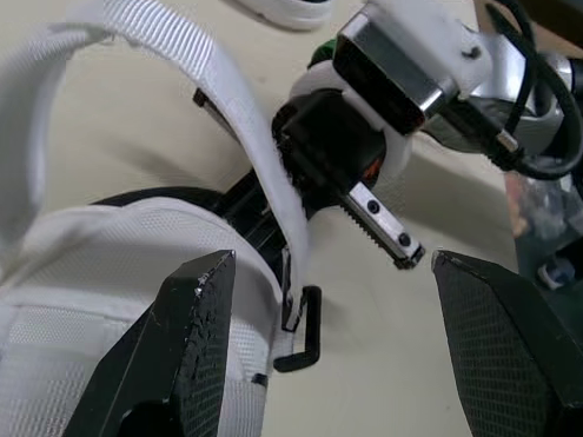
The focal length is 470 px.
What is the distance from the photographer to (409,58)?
14.9 centimetres

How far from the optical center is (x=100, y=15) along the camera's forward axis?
0.298ft

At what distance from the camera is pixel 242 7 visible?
34.8 cm

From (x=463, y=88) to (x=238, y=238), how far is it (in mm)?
87

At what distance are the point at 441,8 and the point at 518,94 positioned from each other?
11.4cm

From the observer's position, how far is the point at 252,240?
172 mm

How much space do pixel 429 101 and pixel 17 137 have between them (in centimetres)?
11.7

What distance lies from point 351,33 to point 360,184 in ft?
0.194

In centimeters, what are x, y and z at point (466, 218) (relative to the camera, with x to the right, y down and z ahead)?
(11.8, 0.0, 31.0)

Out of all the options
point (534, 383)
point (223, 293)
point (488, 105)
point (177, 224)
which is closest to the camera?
point (534, 383)

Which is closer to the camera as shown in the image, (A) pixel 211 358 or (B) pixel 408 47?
(A) pixel 211 358

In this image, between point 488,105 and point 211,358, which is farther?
point 488,105

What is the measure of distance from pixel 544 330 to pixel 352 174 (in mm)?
121

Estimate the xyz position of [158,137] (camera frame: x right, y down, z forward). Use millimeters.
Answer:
(-69, -42, 241)

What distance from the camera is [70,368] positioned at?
98 millimetres

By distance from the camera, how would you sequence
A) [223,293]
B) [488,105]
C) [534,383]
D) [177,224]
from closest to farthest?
1. [534,383]
2. [223,293]
3. [177,224]
4. [488,105]

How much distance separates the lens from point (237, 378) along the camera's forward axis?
11.6 centimetres

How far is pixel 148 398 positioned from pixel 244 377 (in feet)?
0.201

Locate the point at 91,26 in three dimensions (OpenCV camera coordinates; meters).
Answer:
(-0.039, -0.037, 0.090)

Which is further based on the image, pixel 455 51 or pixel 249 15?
pixel 249 15

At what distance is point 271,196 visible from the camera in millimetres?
125

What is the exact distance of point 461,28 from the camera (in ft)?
0.477

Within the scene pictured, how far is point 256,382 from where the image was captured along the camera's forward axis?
11.8 centimetres
